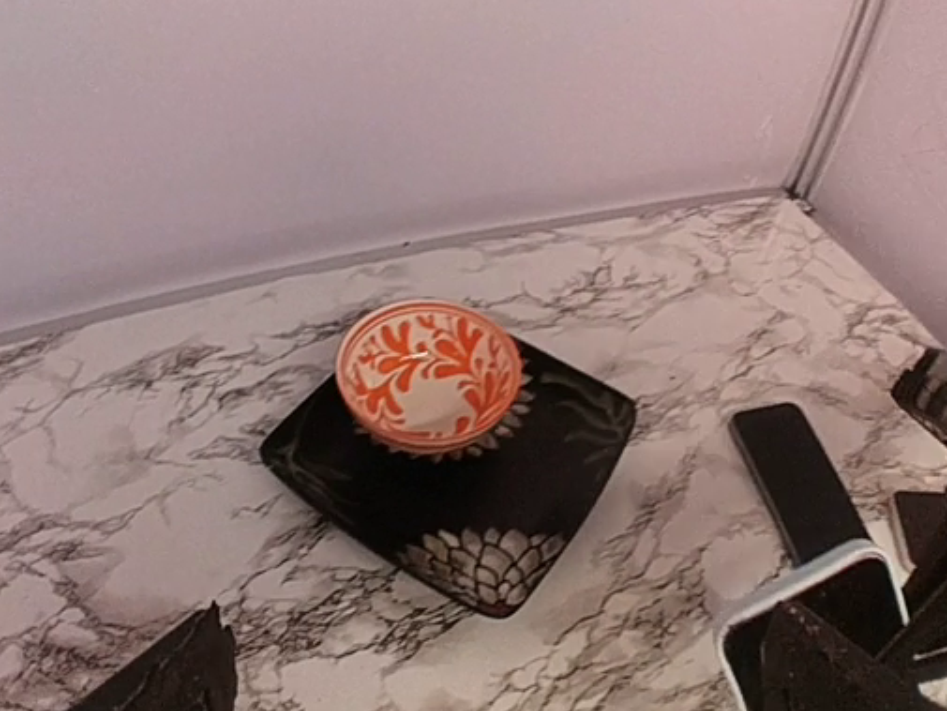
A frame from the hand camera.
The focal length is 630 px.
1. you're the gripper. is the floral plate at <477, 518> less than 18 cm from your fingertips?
no
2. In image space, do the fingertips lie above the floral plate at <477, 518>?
no
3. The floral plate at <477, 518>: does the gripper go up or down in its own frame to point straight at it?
down
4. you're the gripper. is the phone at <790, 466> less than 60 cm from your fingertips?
yes
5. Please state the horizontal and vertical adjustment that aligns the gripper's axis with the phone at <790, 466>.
22.0 cm right and 18.7 cm down
